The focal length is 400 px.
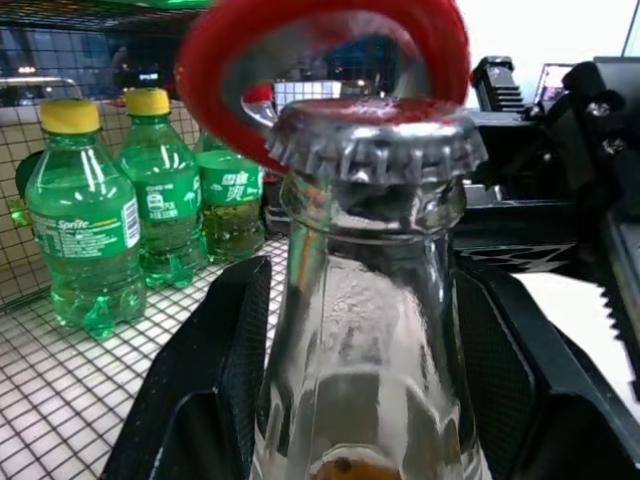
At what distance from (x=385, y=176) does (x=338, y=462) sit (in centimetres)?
5.4

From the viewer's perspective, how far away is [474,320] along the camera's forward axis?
0.079 m

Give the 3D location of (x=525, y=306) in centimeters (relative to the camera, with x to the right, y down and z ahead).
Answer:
(3.9, 1.3, 7.4)

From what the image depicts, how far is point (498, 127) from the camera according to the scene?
4.26 inches

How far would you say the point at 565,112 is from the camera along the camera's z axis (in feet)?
0.328

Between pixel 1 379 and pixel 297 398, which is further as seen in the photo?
pixel 1 379

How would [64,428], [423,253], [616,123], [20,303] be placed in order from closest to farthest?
[423,253]
[616,123]
[64,428]
[20,303]

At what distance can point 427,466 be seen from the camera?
0.073 m

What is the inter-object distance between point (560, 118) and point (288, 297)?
8.5cm

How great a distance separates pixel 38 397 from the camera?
9.33 inches

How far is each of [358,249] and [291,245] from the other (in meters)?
0.014

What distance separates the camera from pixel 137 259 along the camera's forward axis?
291 millimetres

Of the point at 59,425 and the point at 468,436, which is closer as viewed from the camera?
the point at 468,436

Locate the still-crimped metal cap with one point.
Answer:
(372, 140)

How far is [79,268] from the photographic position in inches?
10.21

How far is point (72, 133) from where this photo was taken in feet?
0.779

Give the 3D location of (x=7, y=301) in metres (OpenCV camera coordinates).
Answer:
(-0.249, 0.049, 0.312)

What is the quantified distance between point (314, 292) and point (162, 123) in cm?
28.0
